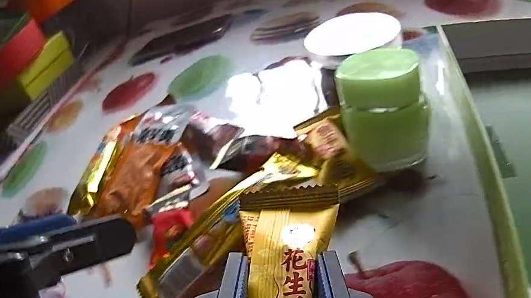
Would tapping the green jar located at x=384, y=104 from the right move it closer to the middle of the image?
=> Yes.
After mirroring the image left-to-right, would the green jar located at x=384, y=104 sit to the left or right of the yellow peanut-crisp packet located at x=287, y=225?
=> Left.
If the screen darkens row by row starting at the top, which of the yellow peanut-crisp packet located at x=287, y=225 or the green jar located at x=384, y=104 goes dark first?
=> The green jar.
